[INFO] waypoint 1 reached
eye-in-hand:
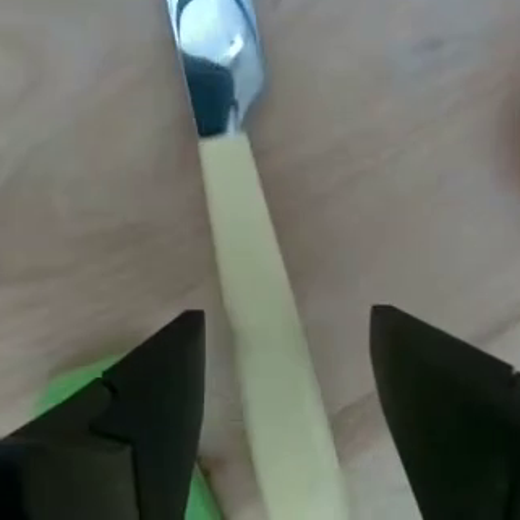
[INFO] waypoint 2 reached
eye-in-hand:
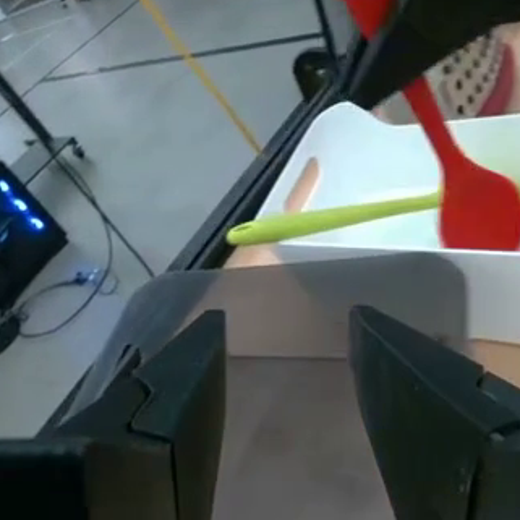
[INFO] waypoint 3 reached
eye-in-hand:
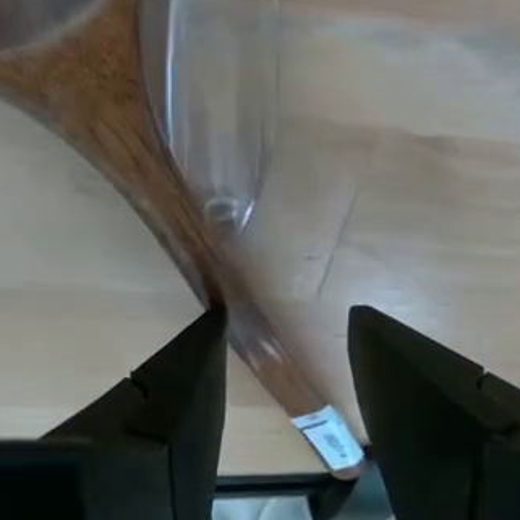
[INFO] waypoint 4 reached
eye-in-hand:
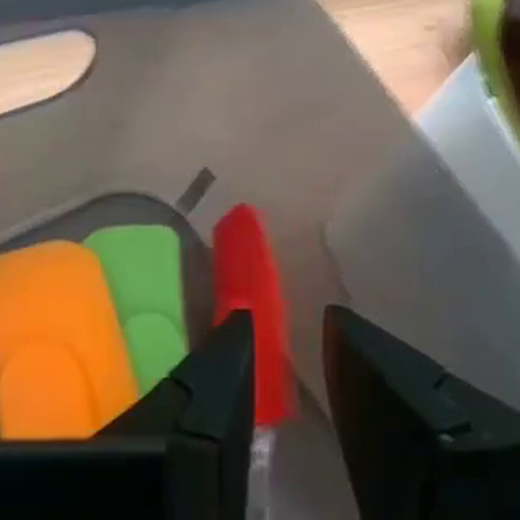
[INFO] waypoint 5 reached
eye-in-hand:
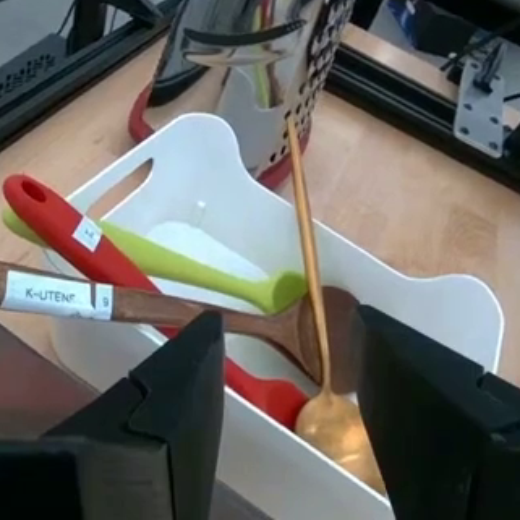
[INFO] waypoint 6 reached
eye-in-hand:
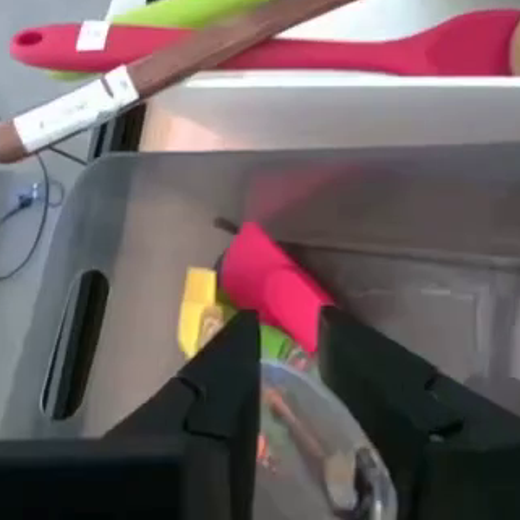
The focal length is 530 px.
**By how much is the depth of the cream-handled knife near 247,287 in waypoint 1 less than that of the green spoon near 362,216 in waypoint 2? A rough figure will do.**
20 cm

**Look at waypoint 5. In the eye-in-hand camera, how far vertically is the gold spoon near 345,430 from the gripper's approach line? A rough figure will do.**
Down 11 cm

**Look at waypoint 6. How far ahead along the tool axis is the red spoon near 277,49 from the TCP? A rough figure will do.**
Around 6 cm

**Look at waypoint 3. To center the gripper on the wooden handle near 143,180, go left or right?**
Left

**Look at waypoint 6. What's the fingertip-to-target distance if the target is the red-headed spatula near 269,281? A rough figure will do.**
Around 9 cm

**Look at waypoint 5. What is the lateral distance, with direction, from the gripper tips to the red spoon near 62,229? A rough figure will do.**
Left 7 cm

